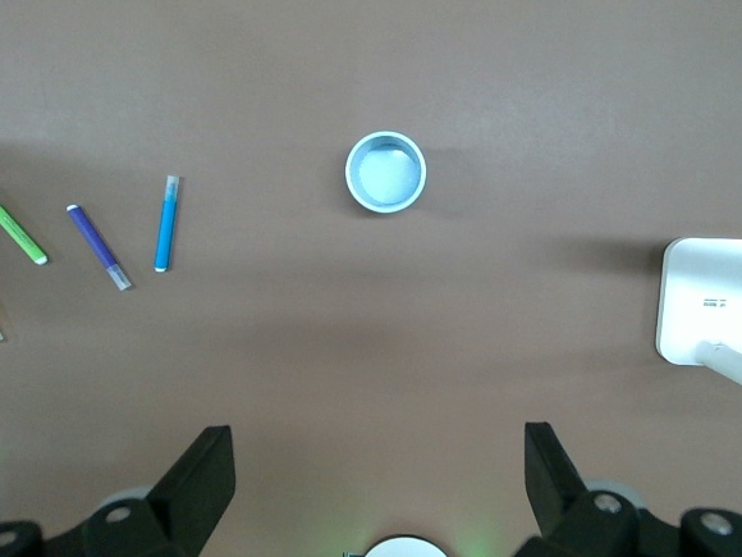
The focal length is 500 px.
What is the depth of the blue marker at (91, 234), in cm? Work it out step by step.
Real span ~ 13.2 cm
Endpoints: (71, 205), (127, 288)
Apparent span = sqrt((127 - 71)**2 + (288 - 205)**2) = 100 px
Depth = focal length * real span / apparent span = 500 * 13.2 / 100 = 66.0 cm
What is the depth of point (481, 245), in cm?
65.5
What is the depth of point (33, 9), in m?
0.64
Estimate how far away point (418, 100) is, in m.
0.63
